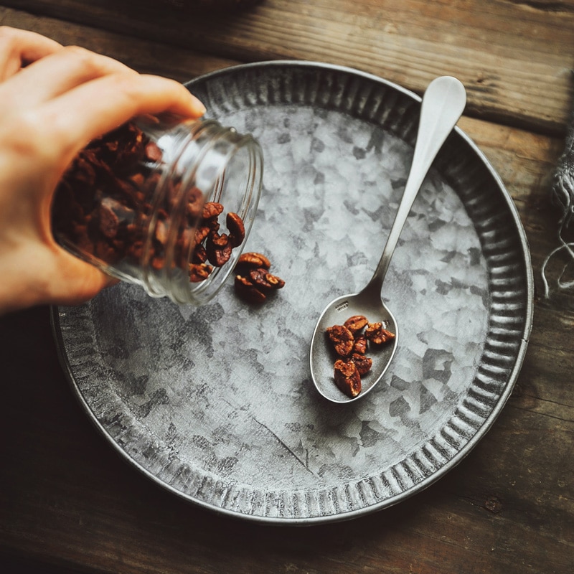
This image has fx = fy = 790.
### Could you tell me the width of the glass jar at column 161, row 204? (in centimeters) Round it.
9

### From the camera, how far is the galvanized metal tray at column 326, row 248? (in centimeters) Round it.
46

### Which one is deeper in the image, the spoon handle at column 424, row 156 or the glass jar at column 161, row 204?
spoon handle

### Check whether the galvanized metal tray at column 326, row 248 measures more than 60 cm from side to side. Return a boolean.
false

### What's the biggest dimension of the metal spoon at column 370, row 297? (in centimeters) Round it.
20

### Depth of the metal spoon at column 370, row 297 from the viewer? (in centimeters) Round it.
45

